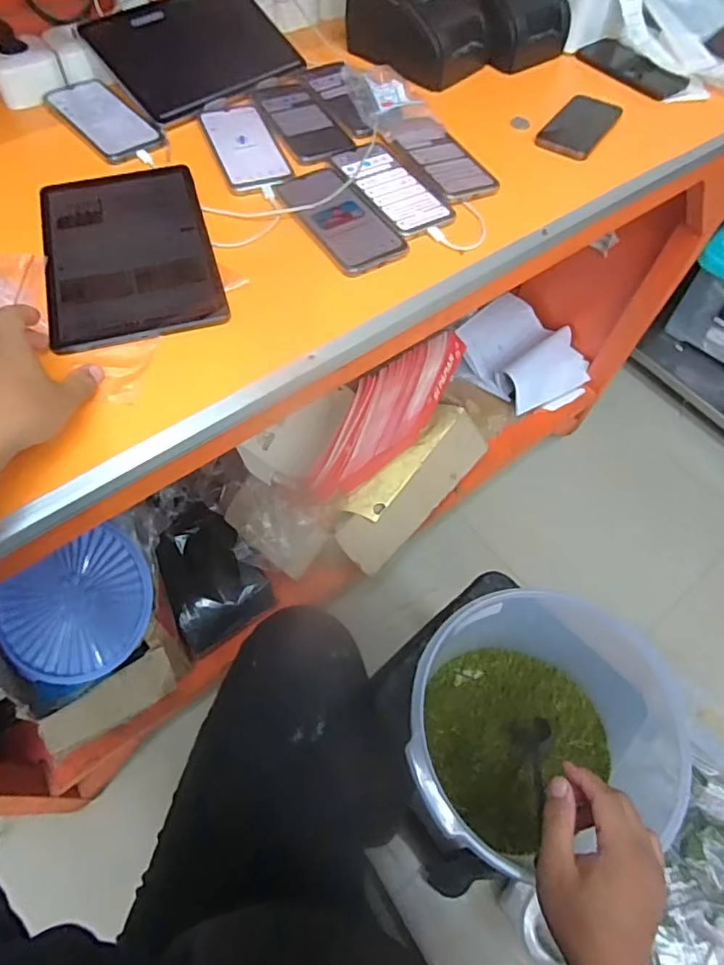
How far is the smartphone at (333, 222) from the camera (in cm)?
61.0
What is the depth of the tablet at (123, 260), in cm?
56.4
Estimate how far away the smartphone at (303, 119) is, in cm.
71.0
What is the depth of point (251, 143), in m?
0.672
